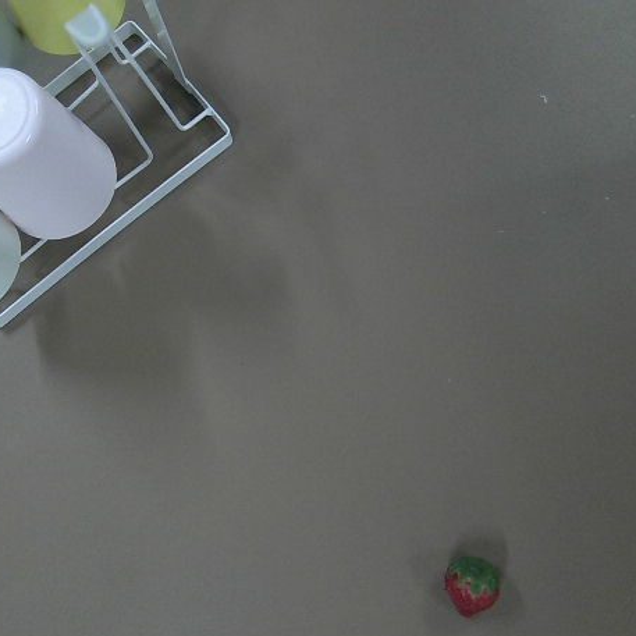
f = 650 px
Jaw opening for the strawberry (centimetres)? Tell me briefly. To grasp the strawberry, the gripper must open about 3.2 cm.
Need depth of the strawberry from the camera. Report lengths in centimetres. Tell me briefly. The depth of the strawberry is 37.8 cm.
